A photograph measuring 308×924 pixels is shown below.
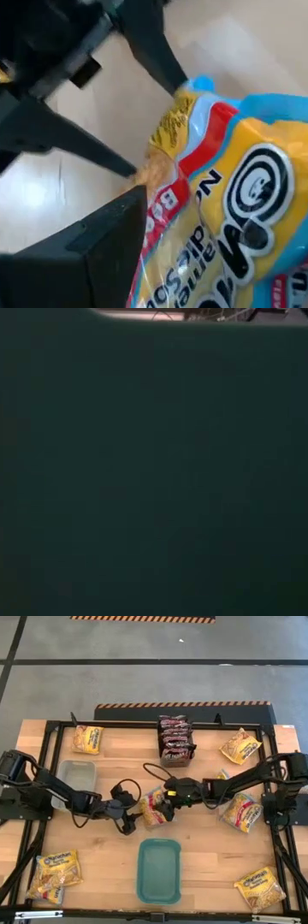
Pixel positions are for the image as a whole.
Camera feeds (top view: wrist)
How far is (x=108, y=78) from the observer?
28.2 cm

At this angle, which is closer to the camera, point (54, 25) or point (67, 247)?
point (67, 247)

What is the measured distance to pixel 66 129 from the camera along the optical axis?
0.493 ft

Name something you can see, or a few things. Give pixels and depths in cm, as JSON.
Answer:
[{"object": "packet", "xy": [261, 197], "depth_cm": 7.5}]

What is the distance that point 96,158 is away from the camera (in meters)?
0.158

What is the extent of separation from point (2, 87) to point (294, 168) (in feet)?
0.455

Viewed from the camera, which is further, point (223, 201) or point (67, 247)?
point (223, 201)

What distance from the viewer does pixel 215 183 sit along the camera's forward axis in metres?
0.093

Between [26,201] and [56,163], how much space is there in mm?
43

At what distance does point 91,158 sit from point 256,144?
0.328 ft

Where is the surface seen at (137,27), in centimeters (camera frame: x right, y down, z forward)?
(-0.8, -6.8, 15.2)

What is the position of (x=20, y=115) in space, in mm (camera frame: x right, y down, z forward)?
(-63, -18, 143)

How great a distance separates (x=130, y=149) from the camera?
0.710ft

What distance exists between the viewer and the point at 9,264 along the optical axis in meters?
0.039

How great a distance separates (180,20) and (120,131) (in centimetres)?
11.8

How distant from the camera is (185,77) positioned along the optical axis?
0.526 feet

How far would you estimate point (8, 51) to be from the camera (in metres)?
0.147

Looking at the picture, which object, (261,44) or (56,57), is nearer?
(56,57)
